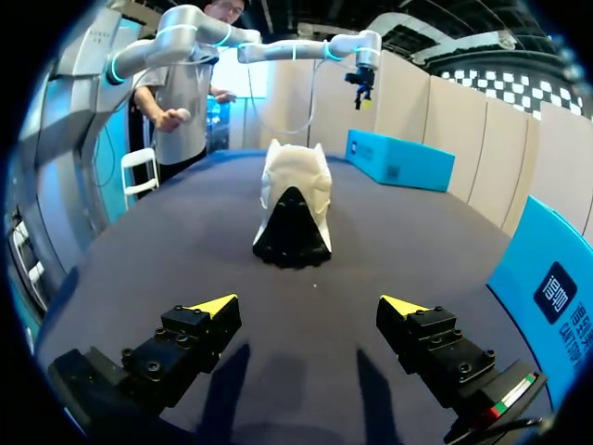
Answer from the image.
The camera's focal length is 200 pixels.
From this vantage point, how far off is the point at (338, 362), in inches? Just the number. 5
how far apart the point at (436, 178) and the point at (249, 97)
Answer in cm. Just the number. 191
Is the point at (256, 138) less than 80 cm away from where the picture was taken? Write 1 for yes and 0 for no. 0
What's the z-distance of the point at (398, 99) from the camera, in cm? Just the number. 162
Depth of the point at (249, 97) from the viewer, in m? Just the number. 1.62
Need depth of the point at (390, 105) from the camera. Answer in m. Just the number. 1.64
